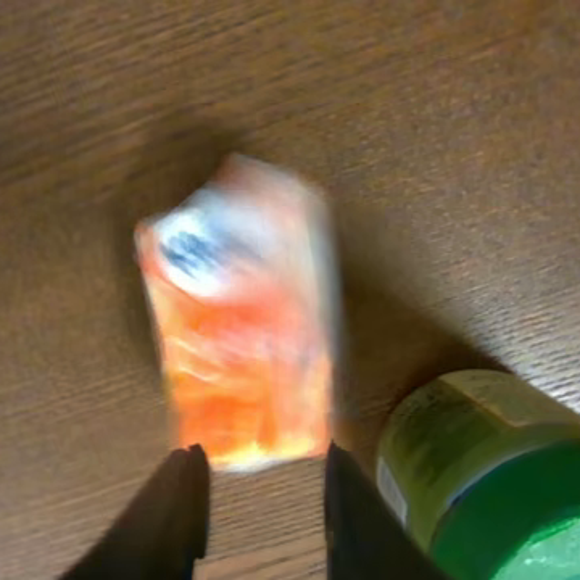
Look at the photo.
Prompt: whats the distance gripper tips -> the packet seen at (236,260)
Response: Around 65mm to the packet seen at (236,260).

